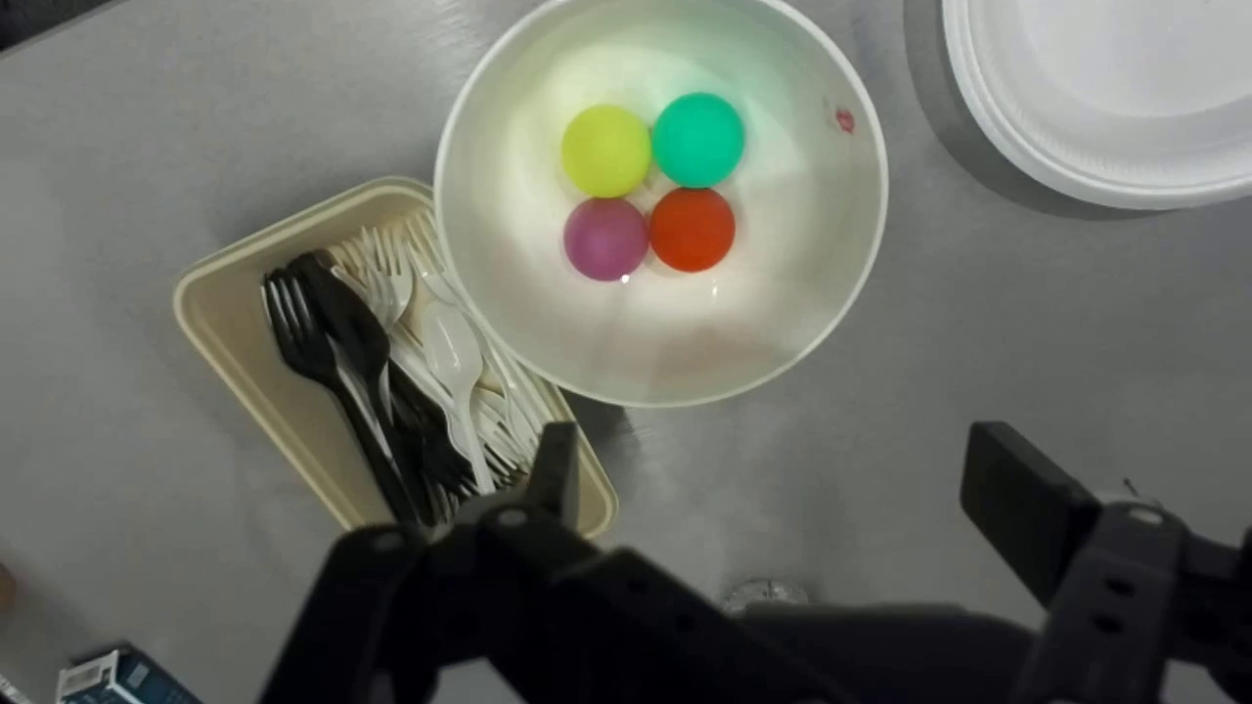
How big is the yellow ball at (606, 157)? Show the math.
Real size ≈ 3.9 cm
Opposite edges: (606, 105), (606, 198)
Size in the image = 198 - 105 = 93 px
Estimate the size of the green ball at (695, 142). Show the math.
Real size ≈ 3.9 cm
Opposite edges: (665, 173), (732, 107)
Size in the image = √((732 - 665)² + (173 - 107)²) = 94 px
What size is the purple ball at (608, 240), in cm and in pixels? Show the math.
Real size ≈ 3.9 cm
Opposite edges: (564, 240), (648, 240)
Size in the image = 648 - 564 = 84 px
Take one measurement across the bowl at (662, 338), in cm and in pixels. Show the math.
Real size ≈ 17.5 cm
Opposite edges: (436, 203), (886, 203)
Size in the image = 886 - 436 = 450 px
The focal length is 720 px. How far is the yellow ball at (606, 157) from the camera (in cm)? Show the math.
Distance from the camera = focal length × real size / size in the image = 720 × 3.9 / 93 = 30.2 cm
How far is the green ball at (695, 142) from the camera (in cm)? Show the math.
Distance from the camera = focal length × real size / size in the image = 720 × 3.9 / 94 = 29.9 cm
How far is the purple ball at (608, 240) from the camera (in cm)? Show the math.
Distance from the camera = focal length × real size / size in the image = 720 × 3.9 / 84 = 33.4 cm
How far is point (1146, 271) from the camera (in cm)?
36.4
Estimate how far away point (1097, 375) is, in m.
0.394
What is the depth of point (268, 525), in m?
0.469
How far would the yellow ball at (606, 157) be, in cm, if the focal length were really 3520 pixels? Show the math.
Distance from the camera = focal length × real size / size in the image = 3520 × 3.9 / 93 = 147.6 cm
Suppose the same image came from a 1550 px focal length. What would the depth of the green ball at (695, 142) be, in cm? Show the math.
Distance from the camera = focal length × real size / size in the image = 1550 × 3.9 / 94 = 64.3 cm
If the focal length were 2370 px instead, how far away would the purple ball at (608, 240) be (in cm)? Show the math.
Distance from the camera = focal length × real size / size in the image = 2370 × 3.9 / 84 = 110.0 cm
